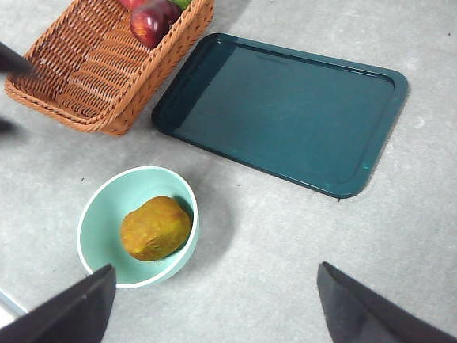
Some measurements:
On the screen, which way vertically is the teal-green bowl near (134, 186) from the dark teal tray near (306, 118)? Up or down? Return JSON.
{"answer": "down"}
Moving 5.8 inches along the pointing direction, do the gripper's fingertips overshoot the dark teal tray near (306, 118)? Return JSON.
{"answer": false}
Going by the photo, to move the teal-green bowl near (134, 186) to where the dark teal tray near (306, 118) is, would you go right or left? Return JSON.
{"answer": "right"}
